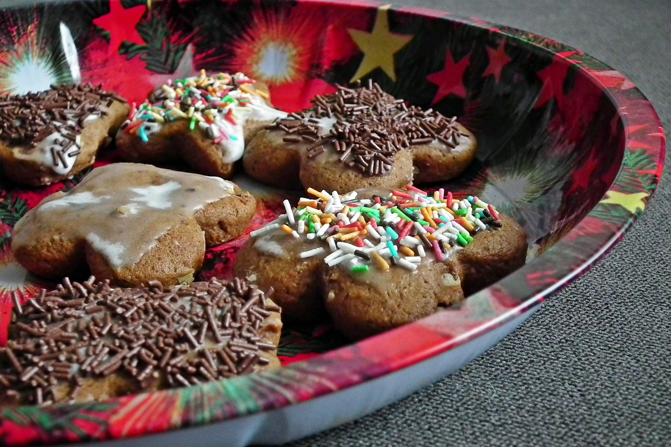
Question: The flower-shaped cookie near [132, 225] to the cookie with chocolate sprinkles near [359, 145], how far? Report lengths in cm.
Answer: 6.9 cm.

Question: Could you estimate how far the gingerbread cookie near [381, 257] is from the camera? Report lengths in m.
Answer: 0.235 m.

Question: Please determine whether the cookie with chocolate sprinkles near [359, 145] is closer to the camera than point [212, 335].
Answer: No.

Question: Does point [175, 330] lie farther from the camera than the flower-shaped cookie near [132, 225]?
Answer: No.

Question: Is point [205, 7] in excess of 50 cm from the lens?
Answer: No.

